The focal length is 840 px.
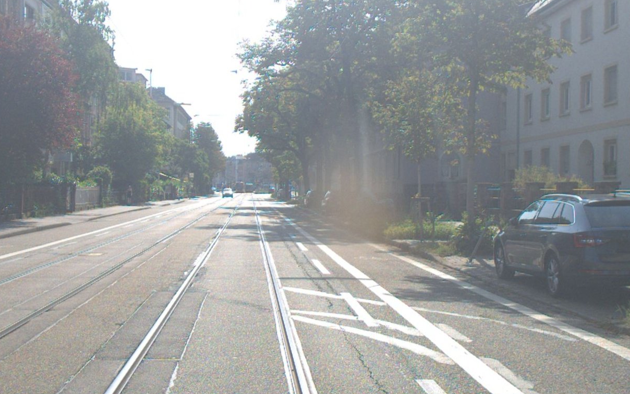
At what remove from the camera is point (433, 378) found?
702 cm

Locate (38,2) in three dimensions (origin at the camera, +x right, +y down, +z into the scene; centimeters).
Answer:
(-2116, -1421, 6310)

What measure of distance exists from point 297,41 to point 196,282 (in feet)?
101

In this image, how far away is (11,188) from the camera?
3767 centimetres

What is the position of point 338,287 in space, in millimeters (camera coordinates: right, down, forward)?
(363, 1376, 13453)

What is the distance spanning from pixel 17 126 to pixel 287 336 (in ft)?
95.6

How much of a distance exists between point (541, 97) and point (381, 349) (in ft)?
129

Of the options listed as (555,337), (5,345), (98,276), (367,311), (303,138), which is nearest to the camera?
(5,345)

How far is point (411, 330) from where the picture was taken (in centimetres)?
939

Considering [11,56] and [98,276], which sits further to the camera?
[11,56]

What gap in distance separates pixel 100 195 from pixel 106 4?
43.4 feet

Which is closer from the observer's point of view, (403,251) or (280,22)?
(403,251)

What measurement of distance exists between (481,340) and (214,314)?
3.31 meters

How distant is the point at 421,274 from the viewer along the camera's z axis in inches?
639

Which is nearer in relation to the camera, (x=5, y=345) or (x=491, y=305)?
(x=5, y=345)

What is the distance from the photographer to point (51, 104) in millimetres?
36261

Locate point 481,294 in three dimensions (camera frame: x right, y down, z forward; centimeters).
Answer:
(259, 144, 1338)

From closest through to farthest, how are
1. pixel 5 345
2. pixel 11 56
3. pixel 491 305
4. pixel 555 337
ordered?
pixel 5 345 < pixel 555 337 < pixel 491 305 < pixel 11 56

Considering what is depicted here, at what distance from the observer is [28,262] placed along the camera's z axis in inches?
686

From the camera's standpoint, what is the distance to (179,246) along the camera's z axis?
22.8 m

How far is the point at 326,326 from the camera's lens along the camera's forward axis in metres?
9.58

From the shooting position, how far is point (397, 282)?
14617 mm

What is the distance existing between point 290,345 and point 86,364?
2115mm
